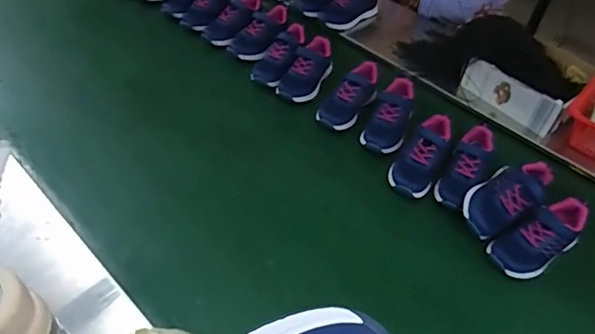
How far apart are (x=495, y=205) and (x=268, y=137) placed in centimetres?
46.5

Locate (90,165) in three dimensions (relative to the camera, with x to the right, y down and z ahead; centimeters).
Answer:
(-41.4, -0.4, 92.3)

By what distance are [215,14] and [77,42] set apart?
34.3 cm

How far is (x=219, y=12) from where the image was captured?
3.750 ft

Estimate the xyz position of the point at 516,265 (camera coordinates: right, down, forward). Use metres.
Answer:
(0.354, 0.160, 0.746)

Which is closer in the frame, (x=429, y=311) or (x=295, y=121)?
(x=429, y=311)

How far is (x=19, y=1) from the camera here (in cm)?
124.3

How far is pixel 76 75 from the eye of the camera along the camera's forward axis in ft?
3.468

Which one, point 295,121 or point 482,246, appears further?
point 295,121

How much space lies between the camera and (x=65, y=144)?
3.118 ft

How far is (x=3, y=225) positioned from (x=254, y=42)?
0.647m

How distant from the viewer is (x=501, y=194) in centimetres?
78.6

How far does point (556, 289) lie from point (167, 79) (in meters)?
0.908

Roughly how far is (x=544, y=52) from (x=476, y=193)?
441mm

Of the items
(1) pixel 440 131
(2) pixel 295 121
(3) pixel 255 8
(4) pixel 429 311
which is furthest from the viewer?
(3) pixel 255 8

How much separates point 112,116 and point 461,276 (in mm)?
787

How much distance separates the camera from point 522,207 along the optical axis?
0.777m

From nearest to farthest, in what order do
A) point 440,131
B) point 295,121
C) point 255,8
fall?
1. point 440,131
2. point 295,121
3. point 255,8

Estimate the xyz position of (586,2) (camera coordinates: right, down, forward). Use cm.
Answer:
(120.0, -68.2, 191.2)

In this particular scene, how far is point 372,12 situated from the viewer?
121.0 centimetres

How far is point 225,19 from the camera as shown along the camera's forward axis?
113.4 cm

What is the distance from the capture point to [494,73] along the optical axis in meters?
0.972

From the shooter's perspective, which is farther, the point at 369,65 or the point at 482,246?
the point at 369,65
